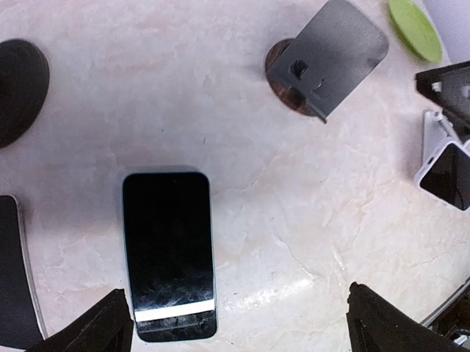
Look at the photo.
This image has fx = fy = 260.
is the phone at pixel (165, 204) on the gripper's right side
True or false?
False
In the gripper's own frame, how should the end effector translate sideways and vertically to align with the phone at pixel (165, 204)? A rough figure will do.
56 mm left / 21 mm down
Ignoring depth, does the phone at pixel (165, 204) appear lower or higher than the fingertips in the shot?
Higher
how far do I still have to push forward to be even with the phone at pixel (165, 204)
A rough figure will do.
~107 mm
